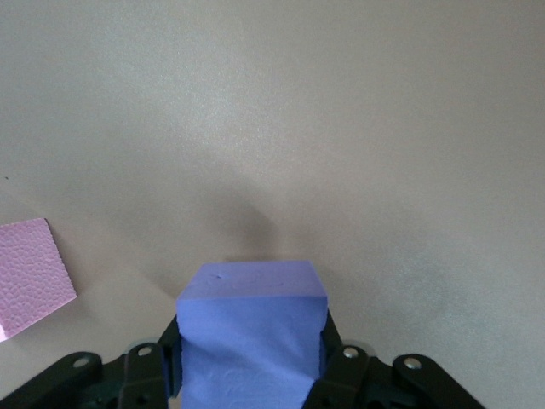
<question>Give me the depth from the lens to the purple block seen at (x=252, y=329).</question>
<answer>0.133 m</answer>
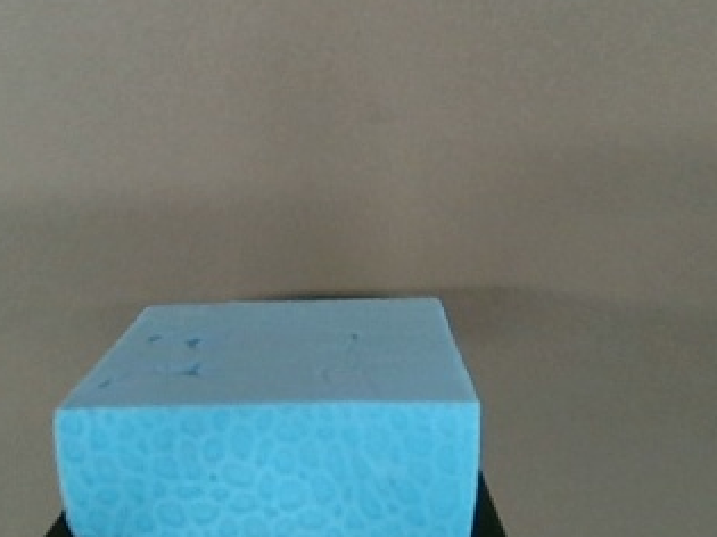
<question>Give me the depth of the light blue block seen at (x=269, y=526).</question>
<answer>0.131 m</answer>
